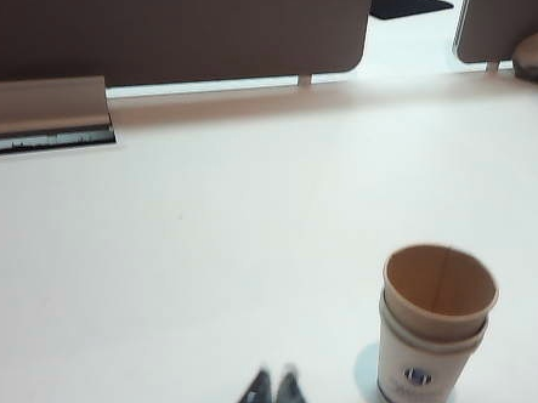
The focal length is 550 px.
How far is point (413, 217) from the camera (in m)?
0.638
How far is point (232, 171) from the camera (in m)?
0.684
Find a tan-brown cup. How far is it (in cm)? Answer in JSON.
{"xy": [441, 293], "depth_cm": 40.8}
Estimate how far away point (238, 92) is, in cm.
89.0
